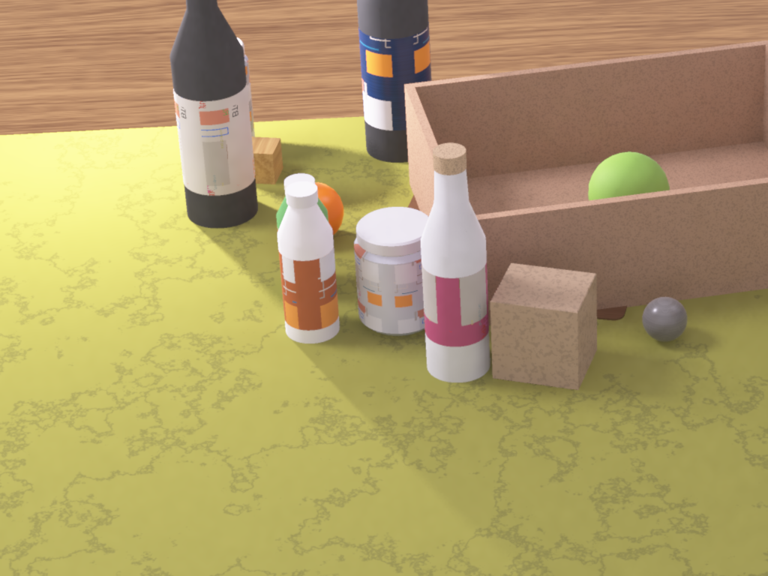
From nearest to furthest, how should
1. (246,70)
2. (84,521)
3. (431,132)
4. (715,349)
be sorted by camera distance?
1. (84,521)
2. (715,349)
3. (431,132)
4. (246,70)

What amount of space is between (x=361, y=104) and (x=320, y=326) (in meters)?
2.383

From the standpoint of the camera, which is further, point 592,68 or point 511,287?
point 592,68

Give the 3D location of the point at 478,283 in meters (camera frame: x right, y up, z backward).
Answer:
(0.087, 0.004, -2.194)

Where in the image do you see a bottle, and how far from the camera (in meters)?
[307,268], 2.267 meters

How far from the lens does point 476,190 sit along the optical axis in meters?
2.547

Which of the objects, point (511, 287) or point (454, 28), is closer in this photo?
point (511, 287)

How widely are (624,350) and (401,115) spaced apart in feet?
1.478

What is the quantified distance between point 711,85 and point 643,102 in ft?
0.249

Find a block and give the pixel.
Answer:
[267, 159]

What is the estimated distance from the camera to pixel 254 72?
480.0cm

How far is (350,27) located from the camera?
4.957m

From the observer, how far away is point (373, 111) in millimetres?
2595

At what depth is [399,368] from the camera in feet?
7.435

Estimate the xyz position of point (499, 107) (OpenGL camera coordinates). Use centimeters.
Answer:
(12.3, 19.2, -253.3)

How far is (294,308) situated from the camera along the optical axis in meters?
2.296

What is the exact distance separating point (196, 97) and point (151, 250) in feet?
0.558

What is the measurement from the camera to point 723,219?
2.304 metres

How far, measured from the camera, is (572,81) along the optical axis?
2531mm
